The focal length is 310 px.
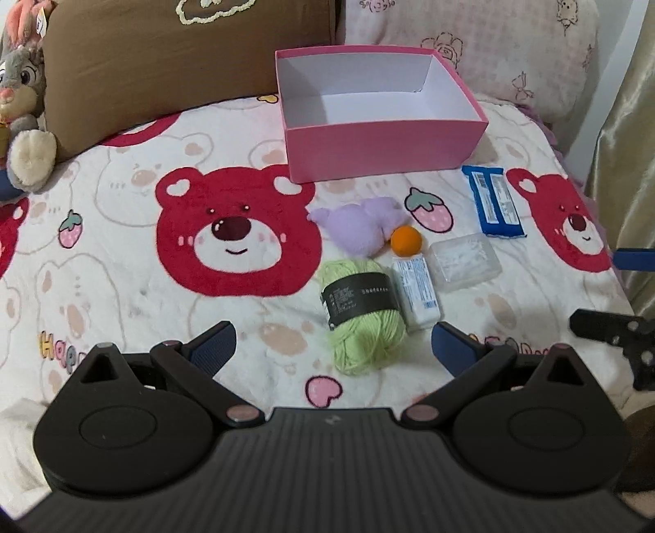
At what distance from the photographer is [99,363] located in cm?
7.2

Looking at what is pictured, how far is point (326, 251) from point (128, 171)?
0.38 m

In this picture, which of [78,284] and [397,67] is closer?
[78,284]

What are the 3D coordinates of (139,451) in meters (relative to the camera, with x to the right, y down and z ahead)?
(-0.038, 0.039, 0.042)

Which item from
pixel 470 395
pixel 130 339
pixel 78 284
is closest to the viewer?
pixel 470 395

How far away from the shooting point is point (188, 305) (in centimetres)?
34.3

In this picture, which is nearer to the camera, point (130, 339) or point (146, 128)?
point (130, 339)

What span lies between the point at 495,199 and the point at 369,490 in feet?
1.57

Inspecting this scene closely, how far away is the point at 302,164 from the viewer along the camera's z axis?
1.311 ft

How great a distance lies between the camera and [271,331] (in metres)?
0.33

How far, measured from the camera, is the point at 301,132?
13.53 inches

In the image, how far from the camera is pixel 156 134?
1.553ft

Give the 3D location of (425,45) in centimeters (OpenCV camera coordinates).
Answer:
(18.2, -39.9, 47.1)

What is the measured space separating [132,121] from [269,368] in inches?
20.55

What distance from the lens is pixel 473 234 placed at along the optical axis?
1.251 feet

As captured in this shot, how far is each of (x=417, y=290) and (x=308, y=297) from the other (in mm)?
131

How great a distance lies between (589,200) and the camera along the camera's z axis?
1.483 feet

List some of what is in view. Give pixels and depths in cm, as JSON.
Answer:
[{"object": "empty pink box", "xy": [385, 148], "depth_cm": 39.5}, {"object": "blue packet", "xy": [493, 201], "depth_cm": 42.4}, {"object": "pink patterned pillow", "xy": [512, 53], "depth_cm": 46.2}, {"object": "purple plush", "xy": [356, 226], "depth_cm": 37.5}, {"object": "white tissue pack", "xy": [418, 293], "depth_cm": 35.0}, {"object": "orange ball", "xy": [406, 241], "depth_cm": 36.9}]
